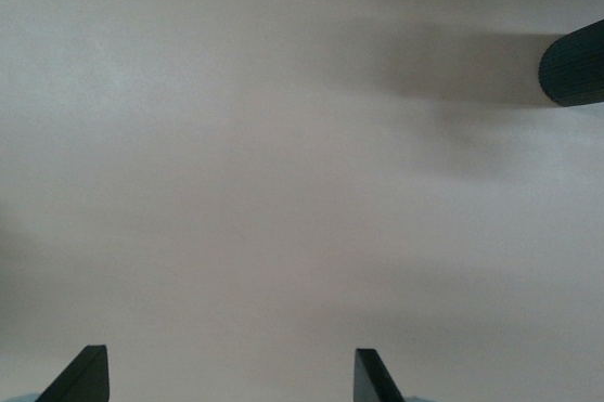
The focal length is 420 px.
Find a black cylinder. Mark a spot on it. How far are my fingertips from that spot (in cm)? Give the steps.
Where the fingertips would meet: at (235, 359), depth ≈ 16.4 cm
Black cylinder: at (575, 63), depth ≈ 47.8 cm
Forward = object depth - fingertip depth = 47.8 - 16.4 = 31.4 cm
Right of the fingertips ≈ 37.0 cm
Down from the fingertips ≈ -22.4 cm
Straight-line distance = √(forward² + right² + down²) = √(31.4² + 37.0² + (-22.4)²) = 53.4 cm
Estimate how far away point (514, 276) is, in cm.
59.6
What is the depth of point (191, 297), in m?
0.61
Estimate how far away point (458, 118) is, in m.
0.57
